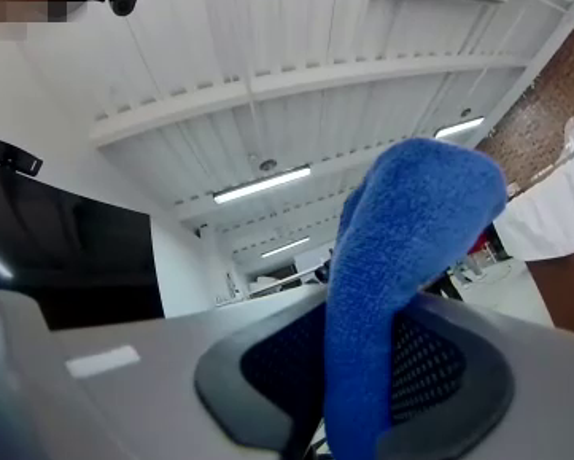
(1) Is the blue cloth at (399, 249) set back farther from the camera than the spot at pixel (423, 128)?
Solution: No.
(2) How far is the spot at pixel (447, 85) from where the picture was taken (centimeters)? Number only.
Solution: 223.1
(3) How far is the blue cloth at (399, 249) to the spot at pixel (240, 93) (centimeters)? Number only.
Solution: 207.3
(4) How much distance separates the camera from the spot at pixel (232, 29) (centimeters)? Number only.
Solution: 136.7
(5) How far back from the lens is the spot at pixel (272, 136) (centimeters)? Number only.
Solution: 255.3
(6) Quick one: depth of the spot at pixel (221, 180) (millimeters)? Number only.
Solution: 3134
